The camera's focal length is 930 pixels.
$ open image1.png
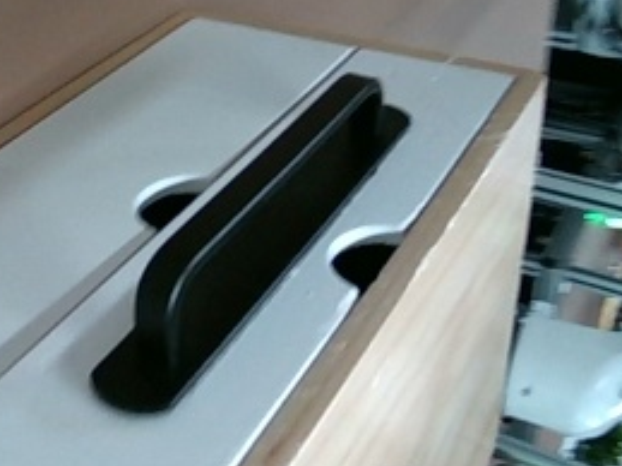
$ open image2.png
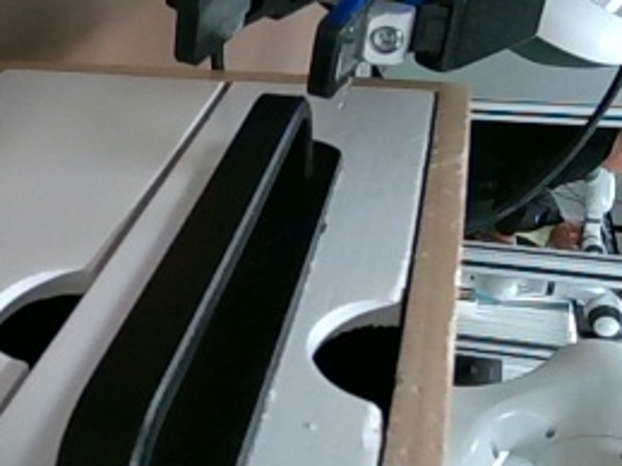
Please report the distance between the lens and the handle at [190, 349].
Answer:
Roughly 7.0 in from the viewpoint.
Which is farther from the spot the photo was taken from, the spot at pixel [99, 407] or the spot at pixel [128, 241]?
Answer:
I'd go with the spot at pixel [128, 241].
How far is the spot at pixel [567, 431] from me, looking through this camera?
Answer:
Maybe 35.8 in.
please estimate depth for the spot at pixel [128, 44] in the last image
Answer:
The camera is 23.2 in from the spot at pixel [128, 44] in the last image.
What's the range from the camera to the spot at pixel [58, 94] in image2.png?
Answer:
Maybe 14.8 in.
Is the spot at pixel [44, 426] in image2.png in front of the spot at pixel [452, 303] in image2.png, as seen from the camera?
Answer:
Yes.
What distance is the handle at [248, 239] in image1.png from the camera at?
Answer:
It's roughly 13.0 in from the lens.
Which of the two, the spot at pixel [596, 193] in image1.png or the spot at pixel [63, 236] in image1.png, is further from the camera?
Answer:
The spot at pixel [596, 193] in image1.png lies farther out.
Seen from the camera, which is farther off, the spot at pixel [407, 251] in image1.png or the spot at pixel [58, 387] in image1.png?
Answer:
The spot at pixel [407, 251] in image1.png, I'd say.
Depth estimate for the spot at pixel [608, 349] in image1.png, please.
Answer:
I'd say 39.4 in.
